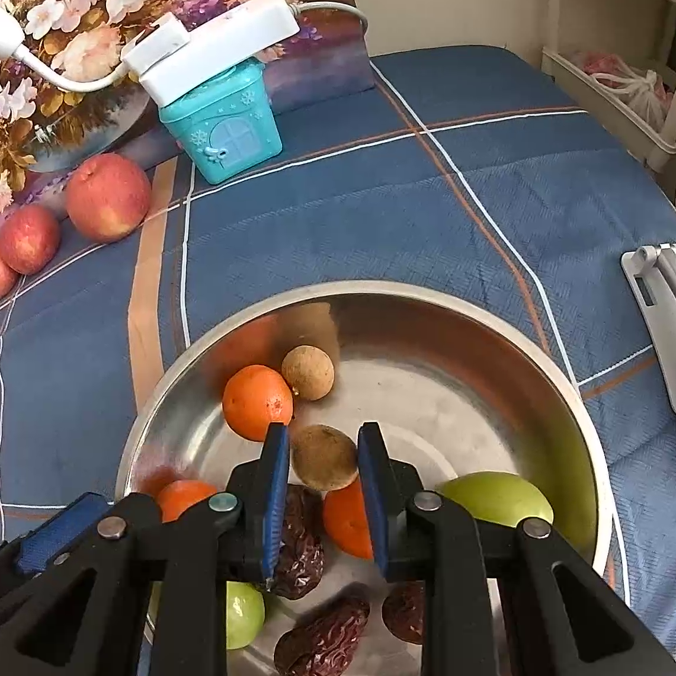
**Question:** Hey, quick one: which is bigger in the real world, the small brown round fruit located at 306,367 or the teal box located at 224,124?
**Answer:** The teal box.

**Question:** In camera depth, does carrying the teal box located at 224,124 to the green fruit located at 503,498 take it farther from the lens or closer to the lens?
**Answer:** Closer.

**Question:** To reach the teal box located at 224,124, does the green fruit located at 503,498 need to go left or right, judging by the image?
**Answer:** Left.

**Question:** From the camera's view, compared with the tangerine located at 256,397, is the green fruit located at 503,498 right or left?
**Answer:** Right.

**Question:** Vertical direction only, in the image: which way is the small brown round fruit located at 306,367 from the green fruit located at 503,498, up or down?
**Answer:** Up.

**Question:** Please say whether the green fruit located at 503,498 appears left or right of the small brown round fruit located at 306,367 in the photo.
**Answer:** Right.

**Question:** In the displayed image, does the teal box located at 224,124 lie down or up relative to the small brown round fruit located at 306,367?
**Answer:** Up.

